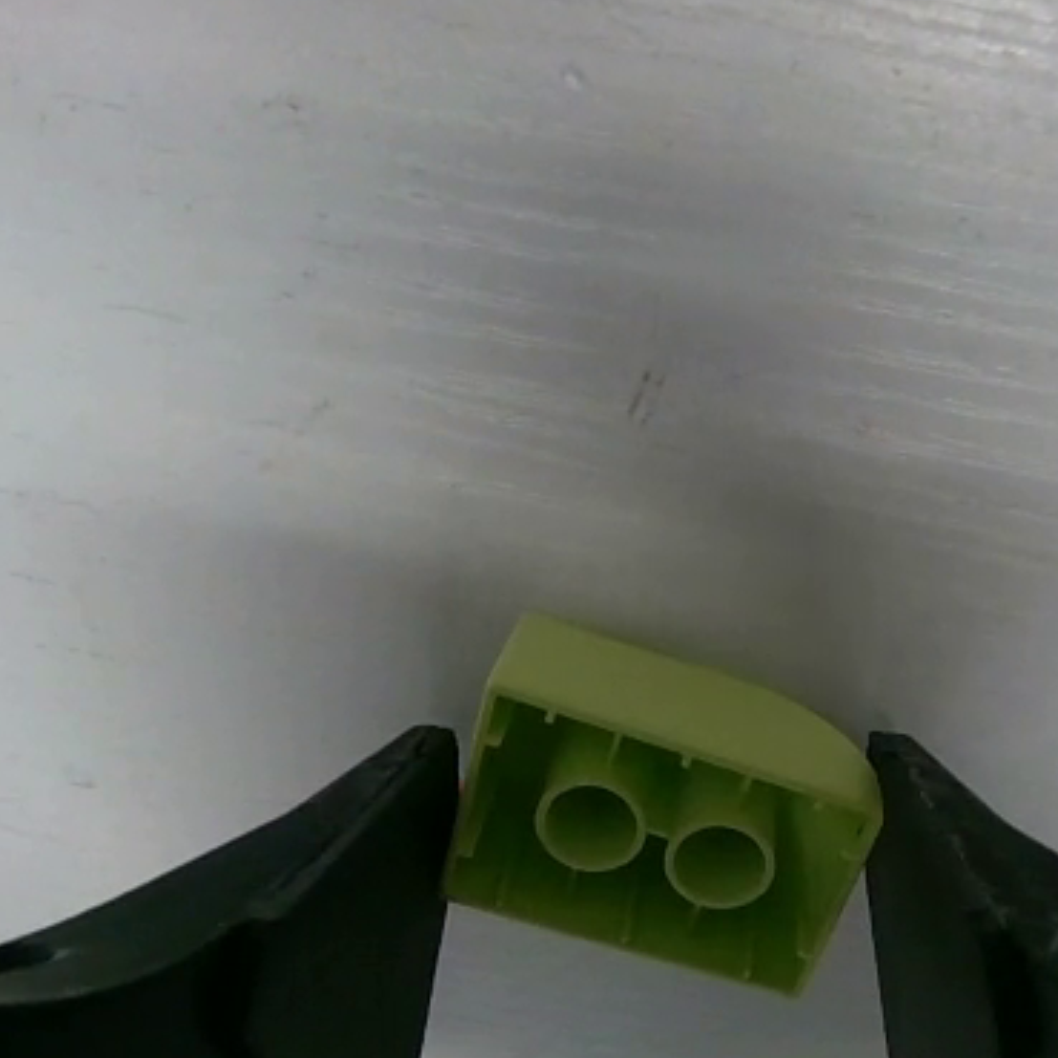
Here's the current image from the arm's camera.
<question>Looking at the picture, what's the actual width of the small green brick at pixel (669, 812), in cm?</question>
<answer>4.7 centimeters, roughly.</answer>
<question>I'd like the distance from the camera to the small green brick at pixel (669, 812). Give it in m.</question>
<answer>Its depth is about 0.133 meters.</answer>
